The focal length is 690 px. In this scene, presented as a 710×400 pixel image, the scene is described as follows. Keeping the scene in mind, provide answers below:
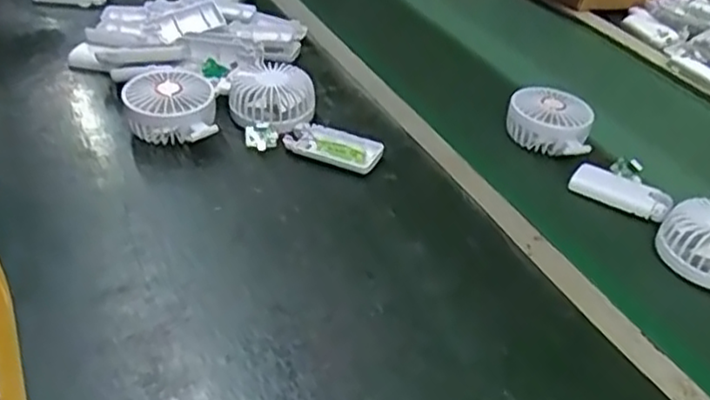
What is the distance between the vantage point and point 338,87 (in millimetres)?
794

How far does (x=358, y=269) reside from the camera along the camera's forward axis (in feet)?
1.83

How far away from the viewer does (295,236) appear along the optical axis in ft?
1.90

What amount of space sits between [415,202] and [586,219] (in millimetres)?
175

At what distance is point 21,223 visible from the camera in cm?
56.7

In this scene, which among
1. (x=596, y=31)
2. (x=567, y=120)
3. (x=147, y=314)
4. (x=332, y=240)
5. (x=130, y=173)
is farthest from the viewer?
(x=596, y=31)

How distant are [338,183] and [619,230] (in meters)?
0.27

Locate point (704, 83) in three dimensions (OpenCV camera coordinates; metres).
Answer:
(0.451, -0.150, 0.887)

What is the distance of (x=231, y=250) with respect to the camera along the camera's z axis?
55.7 centimetres

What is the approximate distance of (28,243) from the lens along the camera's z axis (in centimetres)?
54.9

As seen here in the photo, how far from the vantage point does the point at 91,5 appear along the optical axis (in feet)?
3.08

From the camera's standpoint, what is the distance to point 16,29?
2.983ft

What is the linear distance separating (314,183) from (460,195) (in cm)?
13.8

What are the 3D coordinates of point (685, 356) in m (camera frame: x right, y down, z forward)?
(0.274, 0.129, 0.569)

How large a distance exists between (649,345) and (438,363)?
0.16m

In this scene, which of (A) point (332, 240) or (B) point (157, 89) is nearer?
(A) point (332, 240)

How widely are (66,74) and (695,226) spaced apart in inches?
26.22

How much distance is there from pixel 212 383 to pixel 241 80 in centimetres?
35.9

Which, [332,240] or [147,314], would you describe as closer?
[147,314]

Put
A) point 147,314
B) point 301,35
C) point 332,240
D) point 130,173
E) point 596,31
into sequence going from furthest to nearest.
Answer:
point 596,31 → point 301,35 → point 130,173 → point 332,240 → point 147,314

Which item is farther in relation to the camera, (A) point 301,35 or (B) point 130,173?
(A) point 301,35

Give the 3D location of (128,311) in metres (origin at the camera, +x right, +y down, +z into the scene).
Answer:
(-0.165, 0.081, 0.501)

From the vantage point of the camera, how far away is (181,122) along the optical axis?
2.159 feet
